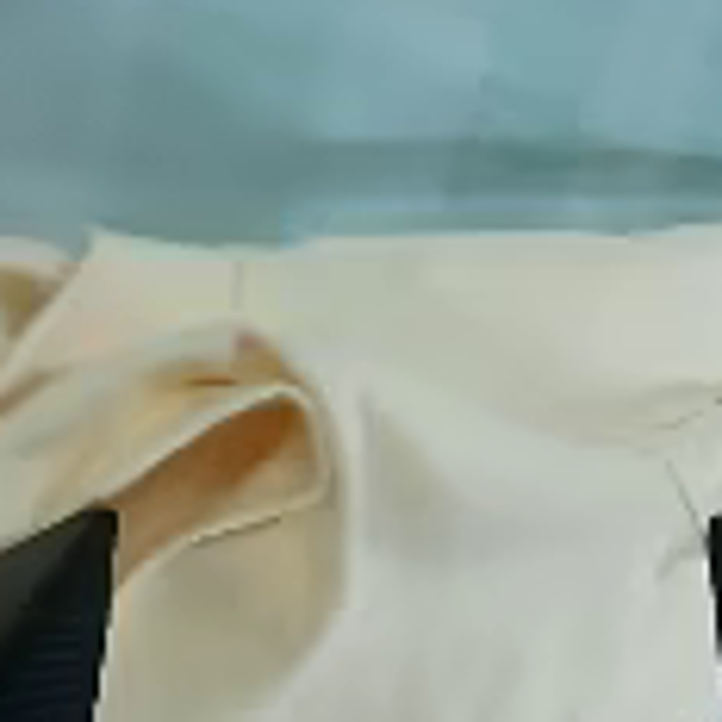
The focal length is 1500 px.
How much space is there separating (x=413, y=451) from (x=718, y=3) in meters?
0.124

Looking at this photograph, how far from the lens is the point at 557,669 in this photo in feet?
1.276

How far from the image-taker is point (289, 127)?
0.249m

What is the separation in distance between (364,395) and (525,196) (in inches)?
2.19

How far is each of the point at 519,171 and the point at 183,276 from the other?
3.46 inches

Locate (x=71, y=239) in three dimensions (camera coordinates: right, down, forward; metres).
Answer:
(-0.043, -0.018, 0.225)

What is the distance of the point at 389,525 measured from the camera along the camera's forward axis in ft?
1.019

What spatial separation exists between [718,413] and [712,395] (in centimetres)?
1.0

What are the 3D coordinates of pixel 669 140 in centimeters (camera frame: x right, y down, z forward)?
(7.1, -5.1, 33.9)

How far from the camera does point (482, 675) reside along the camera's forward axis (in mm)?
362

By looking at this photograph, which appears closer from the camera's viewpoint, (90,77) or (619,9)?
(90,77)

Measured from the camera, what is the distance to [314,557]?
290mm

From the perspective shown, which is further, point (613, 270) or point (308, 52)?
point (613, 270)

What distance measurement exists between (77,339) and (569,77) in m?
0.124

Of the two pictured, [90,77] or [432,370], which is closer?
[90,77]

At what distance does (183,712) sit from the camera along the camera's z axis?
0.281 meters

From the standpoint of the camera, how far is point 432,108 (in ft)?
0.900

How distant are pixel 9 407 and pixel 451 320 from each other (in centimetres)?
10.5

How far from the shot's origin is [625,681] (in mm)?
417

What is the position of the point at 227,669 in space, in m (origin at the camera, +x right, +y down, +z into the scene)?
(-0.025, 0.058, 0.286)

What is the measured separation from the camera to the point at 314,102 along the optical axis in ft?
0.824
